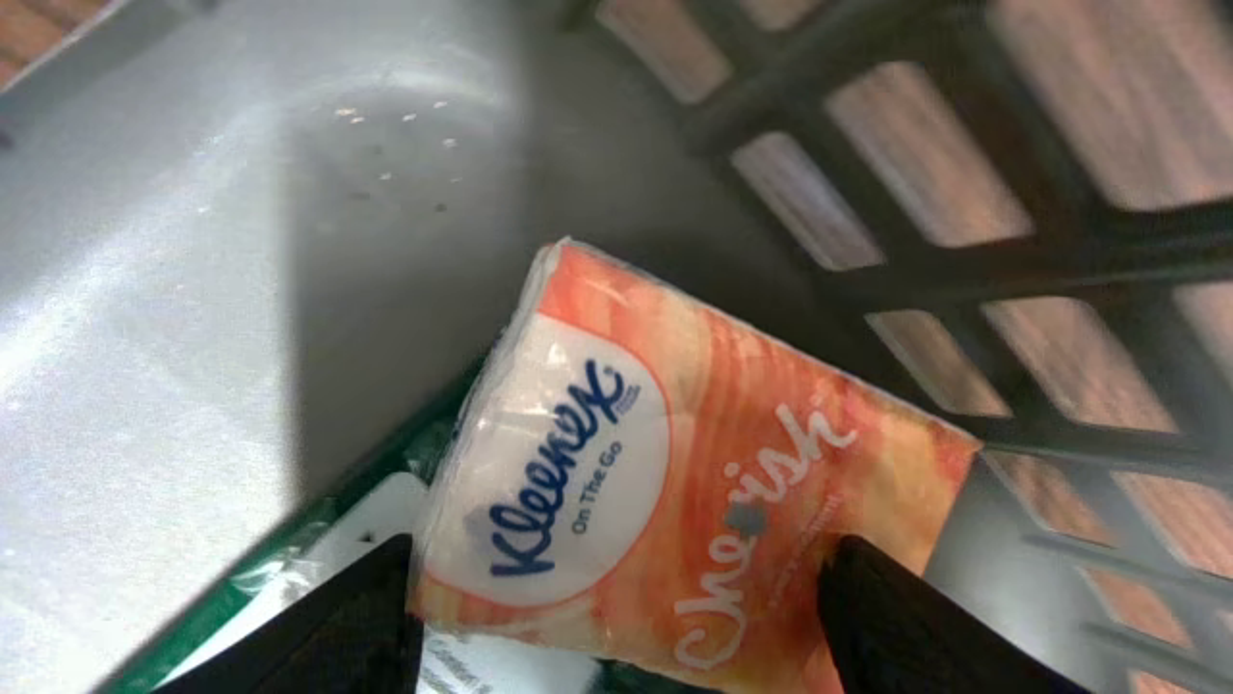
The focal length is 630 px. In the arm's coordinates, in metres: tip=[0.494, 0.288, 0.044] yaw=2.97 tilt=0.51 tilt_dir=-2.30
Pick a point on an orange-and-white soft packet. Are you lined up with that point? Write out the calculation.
Orange-and-white soft packet: at (675, 453)
Spot straight below the gripper: (616, 569)
Error right in the picture ≈ 0.005 m
Error up in the picture ≈ 0.019 m
Picture right, in the arm's axes = (cos(yaw), sin(yaw)) = (cos(2.97), sin(2.97)) = (-0.985, 0.171)
Picture up, in the arm's axes = (-sin(yaw), cos(yaw)) = (-0.171, -0.985)
Move = error right × picture right + error up × picture up = 0.005 × (-0.985, 0.171) + 0.019 × (-0.171, -0.985) = (-0.008, -0.018) m
New position = tip + move = (0.494, 0.288) + (-0.008, -0.018) = (0.486, 0.270) m
Distance to move = √((-0.008)² + (-0.018)²) = 0.01970 m
Lined up (within 0.02 m)? 0.01970 < 0.02, so yes
